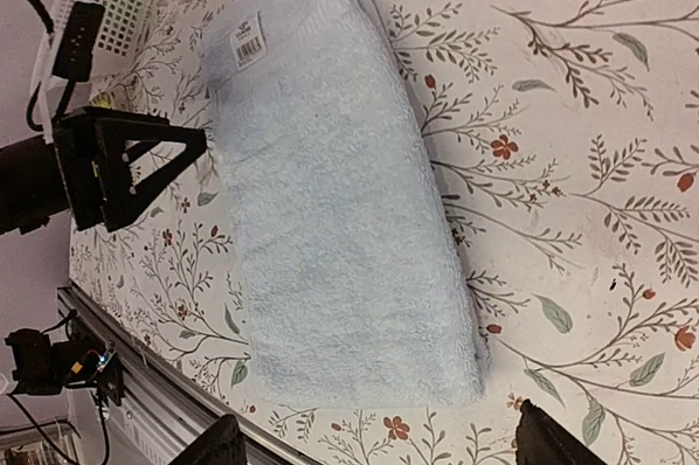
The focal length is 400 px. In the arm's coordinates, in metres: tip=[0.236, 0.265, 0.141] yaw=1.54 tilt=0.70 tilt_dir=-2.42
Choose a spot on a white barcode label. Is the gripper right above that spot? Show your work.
White barcode label: at (248, 43)
Spot straight below the gripper: (499, 334)
Error right in the image ≈ -0.188 m
Error up in the image ≈ 0.222 m
Image right, in the arm's axes = (cos(yaw), sin(yaw)) = (cos(1.54), sin(1.54)) = (0.031, 1.000)
Image up, in the arm's axes = (-sin(yaw), cos(yaw)) = (-1.000, 0.031)
Move = error right × image right + error up × image up = -0.188 × (0.031, 1.000) + 0.222 × (-1.000, 0.031) = (-0.228, -0.181) m
Goal = tip + move = (0.236, 0.265) + (-0.228, -0.181) = (0.008, 0.084) m
Length of the move = √((-0.228)² + (-0.181)²) = 0.291 m
Lined up (within 0.02 m)? 0.291 ≥ 0.02, so no
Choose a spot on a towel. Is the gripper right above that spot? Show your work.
Towel: at (362, 318)
Spot straight below the gripper: (499, 334)
Error right in the image ≈ -0.080 m
Error up in the image ≈ 0.008 m
Image right, in the arm's axes = (cos(yaw), sin(yaw)) = (cos(1.54), sin(1.54)) = (0.031, 1.000)
Image up, in the arm's axes = (-sin(yaw), cos(yaw)) = (-1.000, 0.031)
Move = error right × image right + error up × image up = -0.080 × (0.031, 1.000) + 0.008 × (-1.000, 0.031) = (-0.010, -0.080) m
Goal = tip + move = (0.236, 0.265) + (-0.010, -0.080) = (0.226, 0.185) m
Length of the move = √((-0.010)² + (-0.080)²) = 0.081 m
Lined up (within 0.02 m)? 0.081 ≥ 0.02, so no
